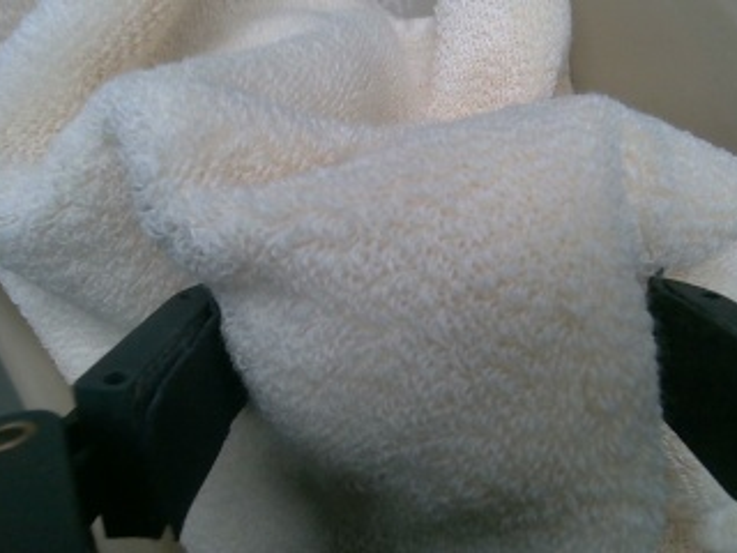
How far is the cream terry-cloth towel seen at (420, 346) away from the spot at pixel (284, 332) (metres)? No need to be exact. 0.02 metres
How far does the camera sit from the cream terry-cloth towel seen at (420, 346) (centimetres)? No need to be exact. 7 centimetres
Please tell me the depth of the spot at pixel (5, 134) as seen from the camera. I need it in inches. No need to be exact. 4 inches
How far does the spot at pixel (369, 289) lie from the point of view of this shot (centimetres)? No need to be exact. 7 centimetres
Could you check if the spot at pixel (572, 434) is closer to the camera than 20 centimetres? Yes
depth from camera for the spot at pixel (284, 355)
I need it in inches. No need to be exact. 3 inches
